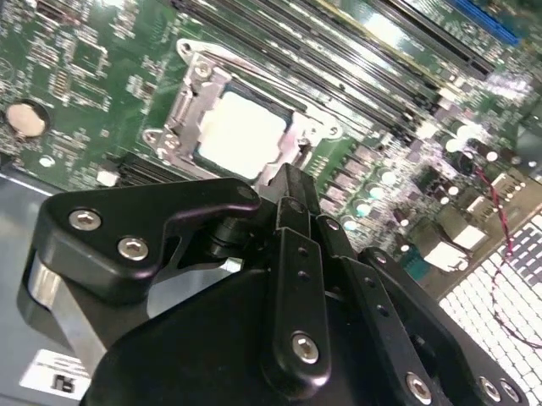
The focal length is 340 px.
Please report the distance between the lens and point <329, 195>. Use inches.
8.6
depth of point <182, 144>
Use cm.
19.9
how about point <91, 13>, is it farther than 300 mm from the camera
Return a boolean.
False
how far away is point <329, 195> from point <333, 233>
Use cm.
10.1
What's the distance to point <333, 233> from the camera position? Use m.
0.119
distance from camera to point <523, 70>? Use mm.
186
